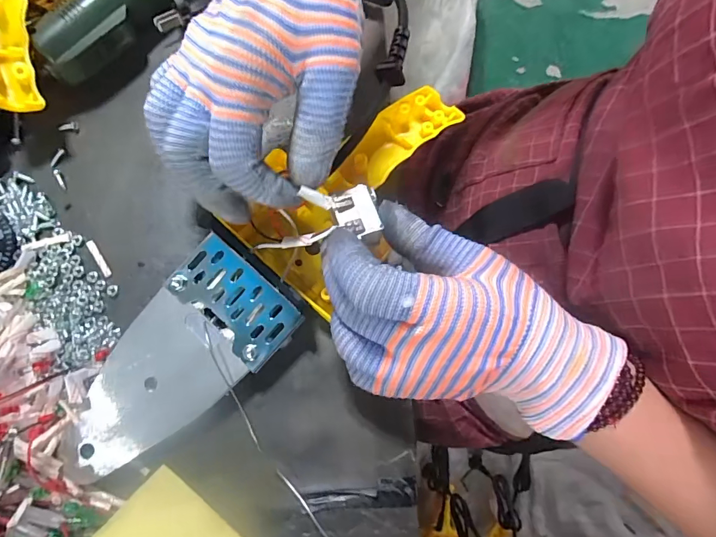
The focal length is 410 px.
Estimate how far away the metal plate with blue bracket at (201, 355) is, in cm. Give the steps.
Edges: (260, 274), (82, 468)
Real span ≈ 15.6 cm
Span in the image = √((260 - 82)² + (468 - 274)²) = 263 px
Distance from the camera = focal length · real span / span in the image = 410 · 15.6 / 263 = 24.3 cm
